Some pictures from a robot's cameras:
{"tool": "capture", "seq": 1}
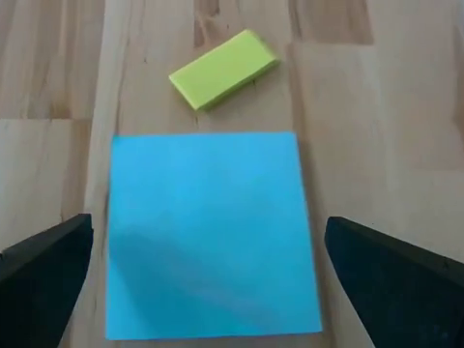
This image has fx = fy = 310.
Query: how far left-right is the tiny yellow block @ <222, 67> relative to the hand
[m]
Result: right by 0.005
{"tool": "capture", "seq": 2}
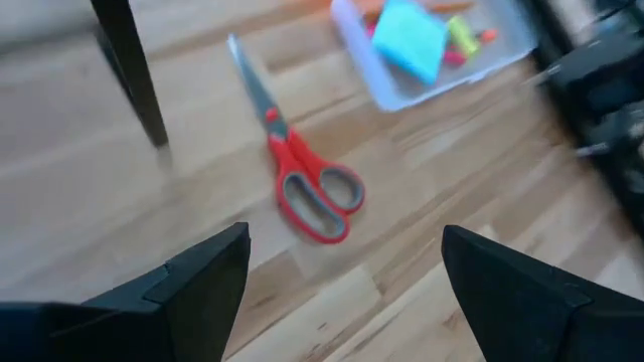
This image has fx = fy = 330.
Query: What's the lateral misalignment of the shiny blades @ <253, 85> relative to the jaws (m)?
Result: left by 0.072
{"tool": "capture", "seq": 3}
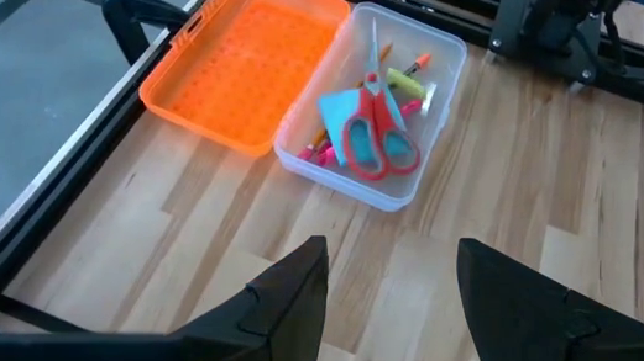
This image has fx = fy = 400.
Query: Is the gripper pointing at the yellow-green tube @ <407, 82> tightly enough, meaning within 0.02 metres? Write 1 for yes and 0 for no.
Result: 0
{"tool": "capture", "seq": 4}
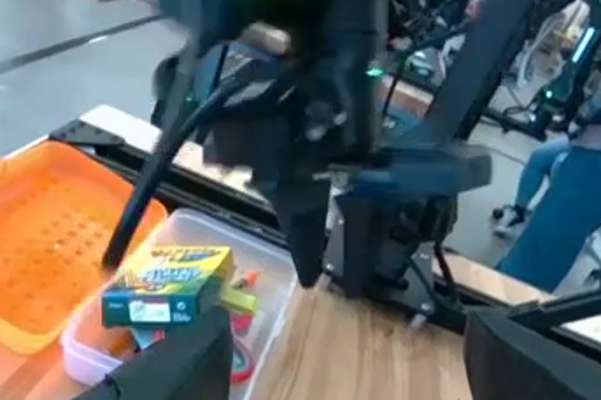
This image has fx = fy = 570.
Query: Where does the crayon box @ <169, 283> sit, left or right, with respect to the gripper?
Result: left
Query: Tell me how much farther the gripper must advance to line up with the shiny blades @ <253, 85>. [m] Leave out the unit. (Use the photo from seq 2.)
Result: 0.195
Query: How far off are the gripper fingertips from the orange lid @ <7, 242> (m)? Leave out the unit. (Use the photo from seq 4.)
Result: 0.440
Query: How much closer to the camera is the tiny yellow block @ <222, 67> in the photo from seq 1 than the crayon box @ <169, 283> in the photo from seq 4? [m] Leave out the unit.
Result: 0.283
